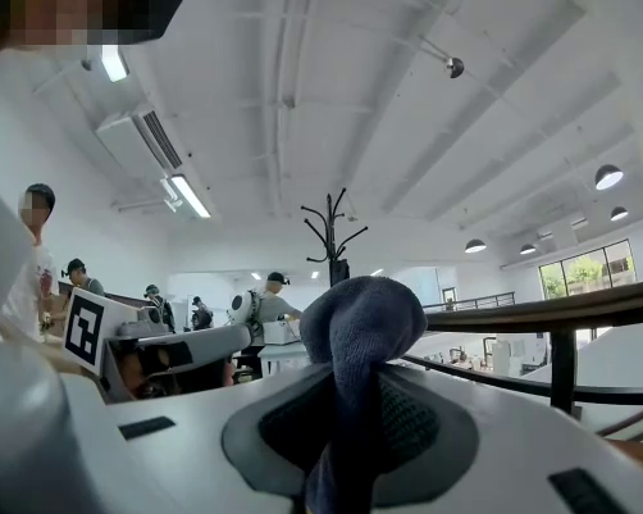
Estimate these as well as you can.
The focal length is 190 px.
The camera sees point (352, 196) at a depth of 5.20 m.
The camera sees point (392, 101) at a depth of 2.70 m.
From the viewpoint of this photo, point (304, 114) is 3.05 m away.
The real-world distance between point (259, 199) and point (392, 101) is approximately 3.89 m.
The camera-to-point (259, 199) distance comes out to 5.14 m.
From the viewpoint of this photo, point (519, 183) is 3.53 m away.
